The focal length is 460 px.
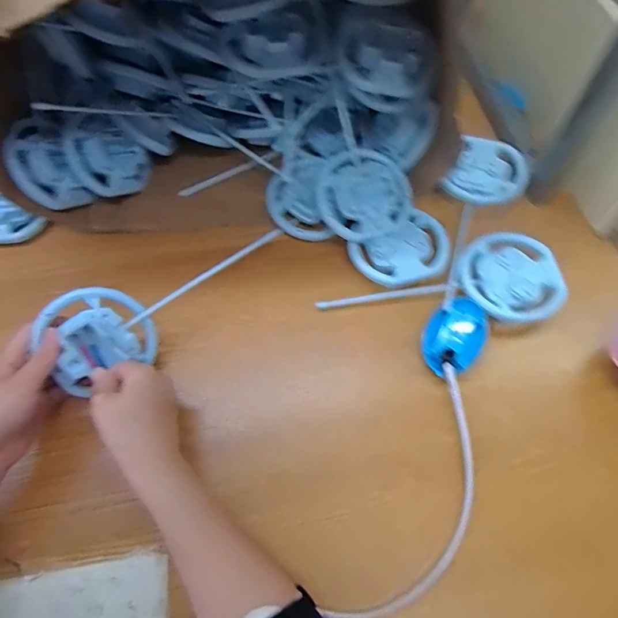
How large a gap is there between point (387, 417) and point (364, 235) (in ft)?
0.615

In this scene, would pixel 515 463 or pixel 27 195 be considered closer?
pixel 515 463

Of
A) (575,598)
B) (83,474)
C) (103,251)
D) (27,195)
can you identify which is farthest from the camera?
(103,251)

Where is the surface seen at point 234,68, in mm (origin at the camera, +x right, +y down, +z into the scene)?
(-73, -237, 453)

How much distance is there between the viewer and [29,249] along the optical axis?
1.776 feet

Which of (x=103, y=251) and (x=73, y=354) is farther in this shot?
(x=103, y=251)

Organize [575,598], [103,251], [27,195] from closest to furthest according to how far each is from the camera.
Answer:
[575,598] < [27,195] < [103,251]

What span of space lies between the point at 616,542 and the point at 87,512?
0.448 metres

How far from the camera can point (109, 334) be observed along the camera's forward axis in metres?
0.417

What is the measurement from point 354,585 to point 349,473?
8.6 cm

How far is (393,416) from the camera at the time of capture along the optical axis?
43.0 cm

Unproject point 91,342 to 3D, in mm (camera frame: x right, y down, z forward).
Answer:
(-194, 30, 411)

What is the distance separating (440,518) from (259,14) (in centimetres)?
46.8

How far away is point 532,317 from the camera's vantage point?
0.450 m

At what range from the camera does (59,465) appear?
425 millimetres

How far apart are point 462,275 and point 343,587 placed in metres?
0.308

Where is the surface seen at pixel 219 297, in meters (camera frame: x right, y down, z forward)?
(-0.095, -0.012, 0.488)

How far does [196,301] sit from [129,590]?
262 mm

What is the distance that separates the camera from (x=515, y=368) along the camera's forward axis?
1.491 ft

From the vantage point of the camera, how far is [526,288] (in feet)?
1.522

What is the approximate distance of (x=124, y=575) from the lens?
0.378 m

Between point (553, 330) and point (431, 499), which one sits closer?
point (431, 499)

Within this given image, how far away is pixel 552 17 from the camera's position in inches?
27.32
